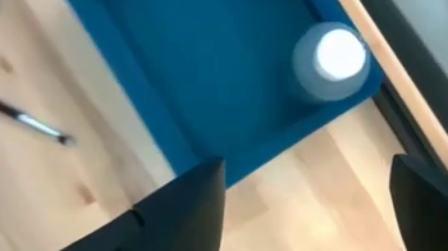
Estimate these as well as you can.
gripper tip distance to the white cap at pixel <341, 55> - 14 cm
tool tip to the thin black paintbrush along axis - 26 cm
the thin black paintbrush left-right relation to gripper - left
